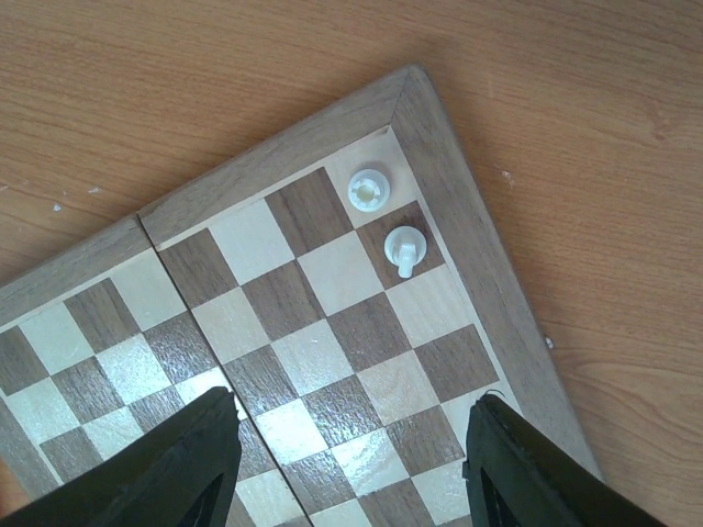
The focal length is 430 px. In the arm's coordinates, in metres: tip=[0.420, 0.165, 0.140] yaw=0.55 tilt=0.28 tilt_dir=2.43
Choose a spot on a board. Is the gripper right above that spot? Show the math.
Board: at (249, 284)
Where the gripper would land: (378, 296)
Error right in the image ≈ -0.059 m
Error up in the image ≈ 0.005 m
Image right, in the arm's axes = (cos(yaw), sin(yaw)) = (cos(0.55), sin(0.55)) = (0.853, 0.523)
Image up, in the arm's axes = (-sin(yaw), cos(yaw)) = (-0.523, 0.853)
Move = error right × image right + error up × image up = -0.059 × (0.853, 0.523) + 0.005 × (-0.523, 0.853) = (-0.053, -0.027) m
Goal = tip + move = (0.420, 0.165) + (-0.053, -0.027) = (0.367, 0.138) m
Length of the move = √((-0.053)² + (-0.027)²) = 0.059 m
Lined up (within 0.02 m)? 0.059 ≥ 0.02, so no
